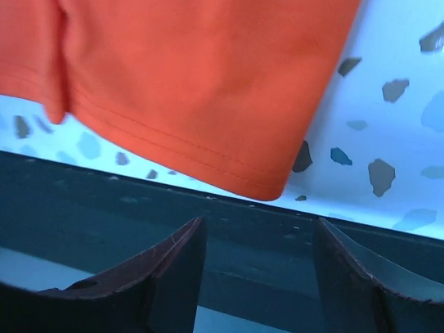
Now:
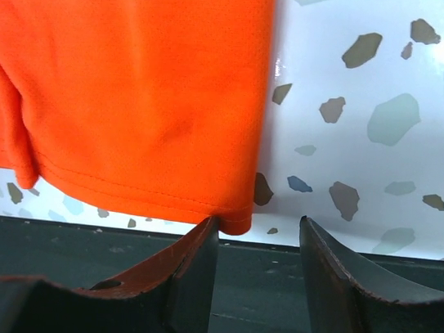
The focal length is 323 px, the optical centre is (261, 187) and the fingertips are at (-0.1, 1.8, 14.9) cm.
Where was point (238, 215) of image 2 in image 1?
[273, 182]
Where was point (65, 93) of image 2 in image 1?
[119, 29]
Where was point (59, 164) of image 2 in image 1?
[98, 103]
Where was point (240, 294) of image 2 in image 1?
[253, 255]
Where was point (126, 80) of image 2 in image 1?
[190, 26]
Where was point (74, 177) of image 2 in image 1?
[114, 119]
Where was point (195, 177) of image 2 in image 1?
[242, 138]
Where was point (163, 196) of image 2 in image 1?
[205, 152]
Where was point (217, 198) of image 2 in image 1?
[259, 162]
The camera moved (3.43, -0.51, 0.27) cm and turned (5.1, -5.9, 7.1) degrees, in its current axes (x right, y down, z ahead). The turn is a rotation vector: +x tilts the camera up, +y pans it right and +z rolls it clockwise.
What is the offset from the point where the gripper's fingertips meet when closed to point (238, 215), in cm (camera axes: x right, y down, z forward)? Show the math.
In image 1: (273, 182)
Lens distortion: small
With the camera's turn undone = (273, 182) rotated by (-5.1, 5.9, -7.1) degrees = (308, 207)
Shift in x = 308 − 238 = 70 px
Pixels from centre = 308 − 261 = 47 px
Depth = (focal length × move right − pixels from centre × move ahead) / shift = (323 × 3.43 − 47 × 0.27) / 70 = (1107.89 − 12.69) / 70 = 1095.2 / 70 = 15.6 cm
Right of the camera = (x − centre x) × depth / focal length = (238 − 261) × 15.6 / 323 = -1.1 cm
Down from the camera = (y − centre y) × depth / focal length = (215 − 187) × 15.6 / 323 = 1.4 cm
Offset = (right, down, depth) − fingertips = (-1.1, 1.4, 15.6) − (-0.1, 1.8, 14.9) = (-1.0, -0.4, 0.7) cm
Between the fingers? maybe
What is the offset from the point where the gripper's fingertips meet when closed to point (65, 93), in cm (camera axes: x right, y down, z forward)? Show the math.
In image 1: (119, 29)
Lens distortion: small
With the camera's turn undone = (119, 29) rotated by (-5.1, 5.9, -7.1) degrees = (146, 84)
Shift in x = 146 − 65 = 81 px
Pixels from centre = 146 − 261 = -115 px
Depth = (focal length × move right − pixels from centre × move ahead) / shift = (323 × 3.43 − (-115) × 0.27) / 81 = (1107.89 − (-31.05)) / 81 = 1138.94 / 81 = 14.1 cm
Right of the camera ≈ -8.7 cm
Down from the camera ≈ -4.2 cm
Offset = (right, down, depth) − fingertips = (-8.7, -4.2, 14.1) − (-0.1, 1.8, 14.9) = (-8.6, -6.0, -0.8) cm
Between the fingers? no
